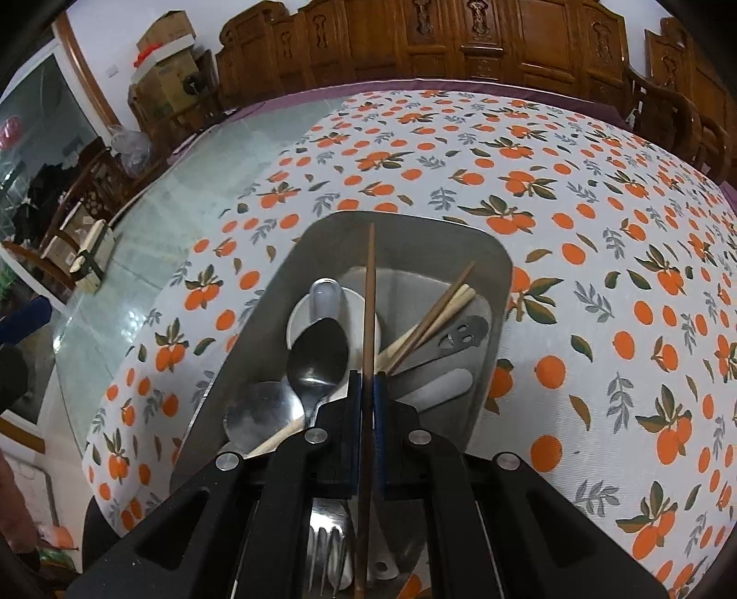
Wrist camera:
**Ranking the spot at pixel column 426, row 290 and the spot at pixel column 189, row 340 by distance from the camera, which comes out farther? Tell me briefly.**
The spot at pixel column 189, row 340.

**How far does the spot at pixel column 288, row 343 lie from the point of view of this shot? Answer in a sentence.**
Its depth is about 162 mm.

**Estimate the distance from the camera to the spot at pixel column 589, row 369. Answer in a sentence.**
I'd say 134 mm.

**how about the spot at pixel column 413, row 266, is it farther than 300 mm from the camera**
nope

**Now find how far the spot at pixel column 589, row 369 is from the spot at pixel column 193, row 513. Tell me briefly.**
Around 202 mm.

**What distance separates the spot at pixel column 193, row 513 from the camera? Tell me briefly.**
Close to 46 mm.

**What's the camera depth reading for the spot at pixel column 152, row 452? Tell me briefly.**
About 167 mm.

